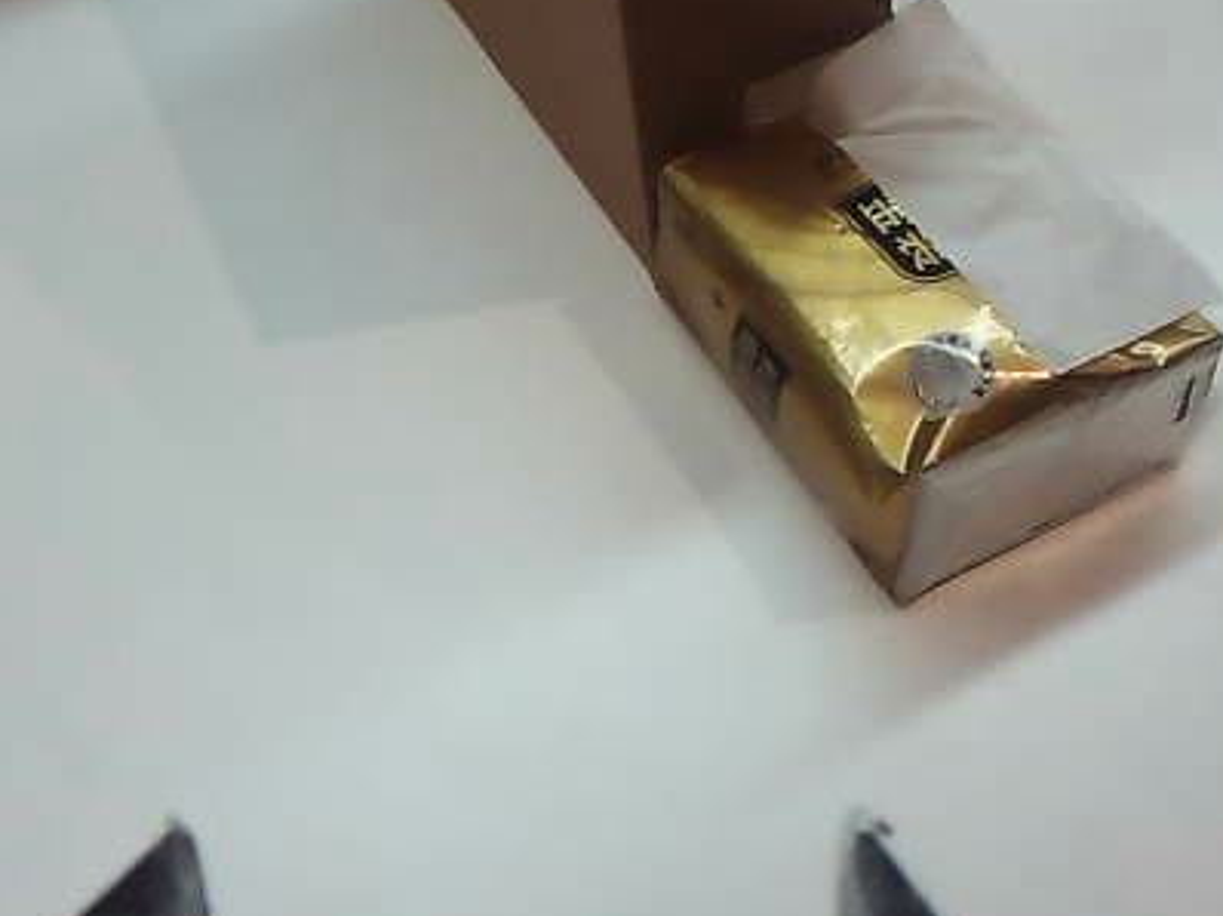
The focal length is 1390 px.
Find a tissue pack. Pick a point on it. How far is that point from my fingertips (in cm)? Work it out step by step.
Where the fingertips would meet: pixel (516, 886), depth ≈ 9.5 cm
Tissue pack: pixel (895, 385), depth ≈ 35.0 cm
Ahead = object depth − fingertip depth = 35.0 − 9.5 = 25.5 cm
Right of the fingertips ≈ 7.0 cm
Down from the fingertips ≈ -2.3 cm
Distance = √(ahead² + right² + down²) = √(25.5² + 7.0² + (-2.3)²) = 26.5 cm
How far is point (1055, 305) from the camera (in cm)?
36.1
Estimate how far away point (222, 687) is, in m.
0.370
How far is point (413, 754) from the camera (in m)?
0.354
